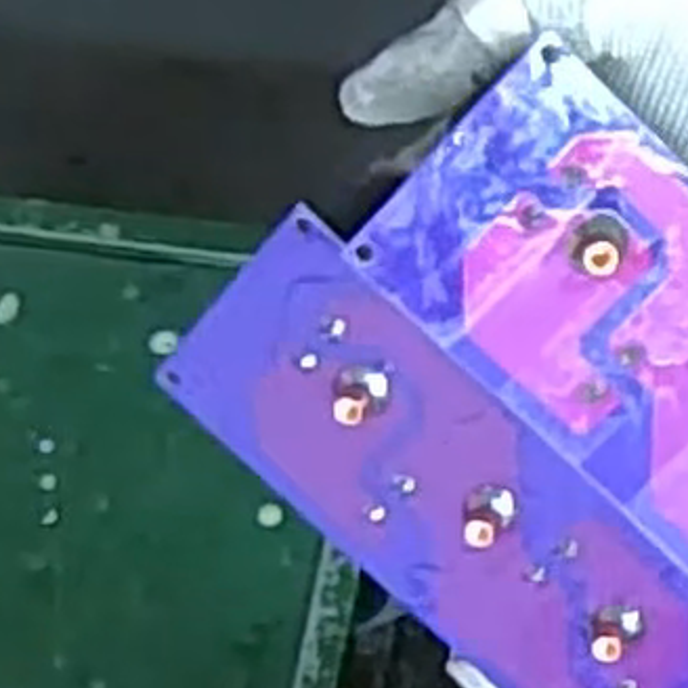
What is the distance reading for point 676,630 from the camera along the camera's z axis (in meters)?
0.301

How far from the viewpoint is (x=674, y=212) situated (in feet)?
0.907

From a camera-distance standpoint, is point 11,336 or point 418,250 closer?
point 418,250

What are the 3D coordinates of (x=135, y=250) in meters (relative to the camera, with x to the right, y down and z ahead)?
(-0.108, -0.047, 0.817)

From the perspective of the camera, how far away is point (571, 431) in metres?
0.289

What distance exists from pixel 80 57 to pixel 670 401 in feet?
4.654

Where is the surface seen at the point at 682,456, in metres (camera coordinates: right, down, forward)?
(0.065, 0.021, 0.290)

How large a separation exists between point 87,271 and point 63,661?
0.686 feet

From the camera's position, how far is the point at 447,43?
0.979 feet

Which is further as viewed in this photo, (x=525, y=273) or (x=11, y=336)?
(x=11, y=336)

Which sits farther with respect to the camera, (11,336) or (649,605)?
(11,336)

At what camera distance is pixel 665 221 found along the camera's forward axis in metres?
0.277

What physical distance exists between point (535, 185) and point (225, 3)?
140.4cm

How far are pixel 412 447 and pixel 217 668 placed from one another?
43.8cm

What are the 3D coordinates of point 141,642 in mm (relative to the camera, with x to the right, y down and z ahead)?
(-97, 143, 727)

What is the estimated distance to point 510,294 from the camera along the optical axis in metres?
0.282

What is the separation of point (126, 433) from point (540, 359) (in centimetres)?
51.6

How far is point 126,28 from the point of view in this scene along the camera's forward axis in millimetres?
1640

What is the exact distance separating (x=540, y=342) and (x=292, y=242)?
0.167 feet

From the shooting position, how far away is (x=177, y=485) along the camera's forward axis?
2.506 ft

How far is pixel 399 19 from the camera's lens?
1629 millimetres
